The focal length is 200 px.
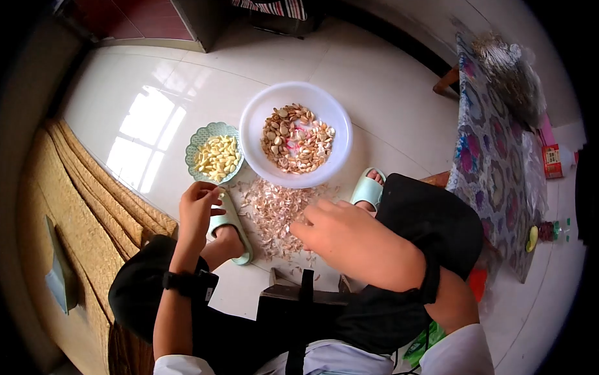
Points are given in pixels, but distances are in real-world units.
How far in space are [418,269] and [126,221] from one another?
81.8 centimetres

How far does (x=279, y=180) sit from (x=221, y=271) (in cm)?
37.3

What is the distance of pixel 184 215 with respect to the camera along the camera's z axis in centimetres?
25.0

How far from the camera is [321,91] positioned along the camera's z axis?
21.53 inches

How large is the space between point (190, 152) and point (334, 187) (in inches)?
19.79

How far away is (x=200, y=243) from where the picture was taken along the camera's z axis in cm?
25.1

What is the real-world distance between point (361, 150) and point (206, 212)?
55.0 centimetres

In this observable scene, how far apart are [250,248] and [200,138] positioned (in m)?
0.41

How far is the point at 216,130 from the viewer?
609 mm

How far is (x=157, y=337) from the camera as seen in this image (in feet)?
0.52

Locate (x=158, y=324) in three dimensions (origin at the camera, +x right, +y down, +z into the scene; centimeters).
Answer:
(-19.1, 18.7, 17.0)

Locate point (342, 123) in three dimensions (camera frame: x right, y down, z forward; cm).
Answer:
(13.6, -20.0, 59.0)

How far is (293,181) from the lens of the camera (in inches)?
24.46

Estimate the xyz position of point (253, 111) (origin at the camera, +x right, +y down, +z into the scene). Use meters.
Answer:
(-0.138, -0.233, 0.562)

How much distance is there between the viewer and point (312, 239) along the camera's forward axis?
19.5cm

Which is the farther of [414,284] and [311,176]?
[311,176]

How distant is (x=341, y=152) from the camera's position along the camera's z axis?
59.4 centimetres

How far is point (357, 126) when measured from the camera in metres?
0.66

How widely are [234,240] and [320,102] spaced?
1.642 feet
